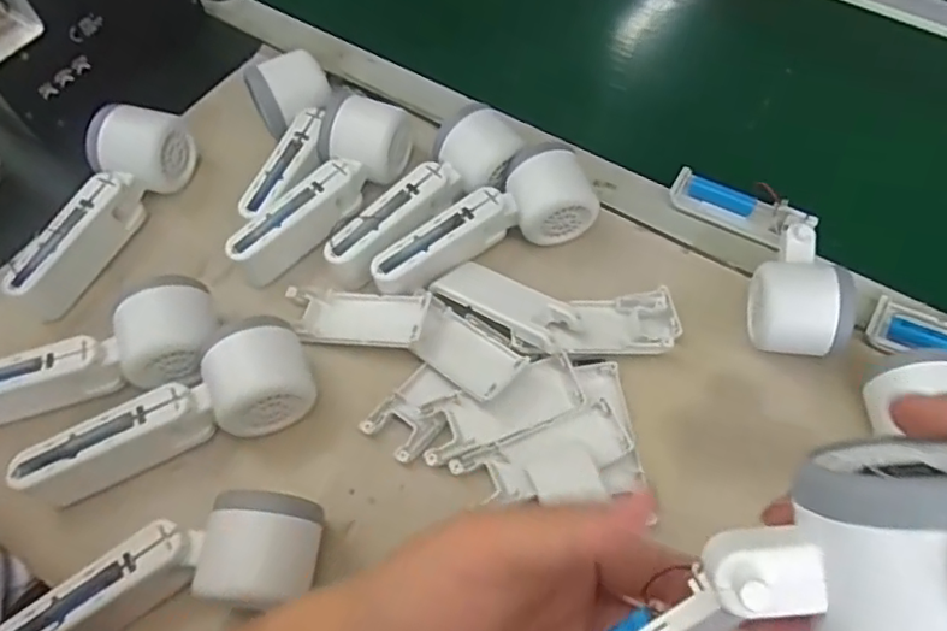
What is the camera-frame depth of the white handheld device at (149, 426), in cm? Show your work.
Edges: (17, 491), (295, 331)
Real size parallel to the image plane ≈ 19.1 cm
Size in the image = √((295 − 17)² + (491 − 331)²) = 321 px
Focal length ≈ 700 px
Distance = focal length × real size ÷ size in the image = 700 × 19.1 ÷ 321 = 41.7 cm
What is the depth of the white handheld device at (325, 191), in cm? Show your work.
Edges: (390, 105), (255, 287)
Real size parallel to the image plane ≈ 15.9 cm
Size in the image = √((390 − 255)² + (287 − 105)²) = 227 px
Distance = focal length × real size ÷ size in the image = 700 × 15.9 ÷ 227 = 49.0 cm
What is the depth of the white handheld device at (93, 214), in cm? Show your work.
Edges: (163, 112), (43, 320)
Real size parallel to the image plane ≈ 16.9 cm
Size in the image = √((163 − 43)² + (320 − 112)²) = 240 px
Distance = focal length × real size ÷ size in the image = 700 × 16.9 ÷ 240 = 49.3 cm
